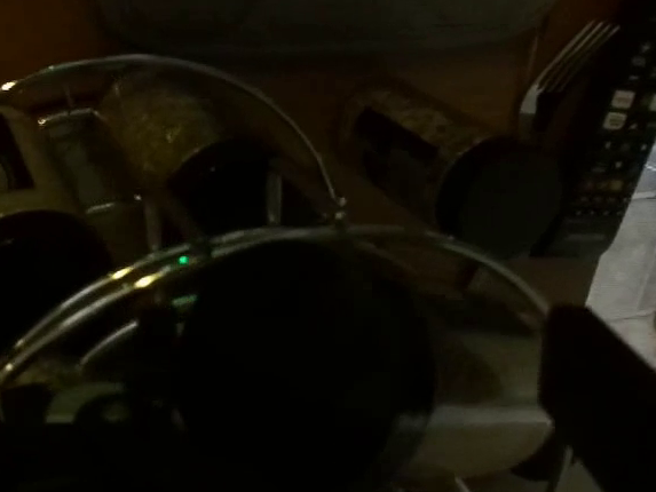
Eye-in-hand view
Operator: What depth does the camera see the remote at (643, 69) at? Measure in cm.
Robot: The camera is 39.0 cm from the remote at (643, 69).
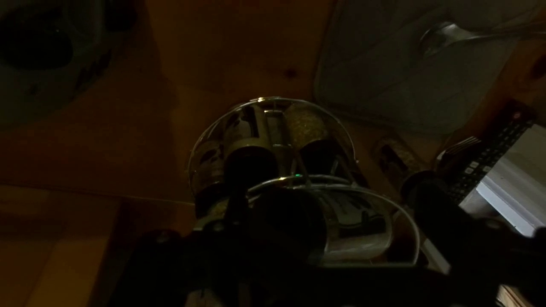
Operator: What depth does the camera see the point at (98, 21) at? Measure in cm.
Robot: The camera is 19.4 cm from the point at (98, 21).
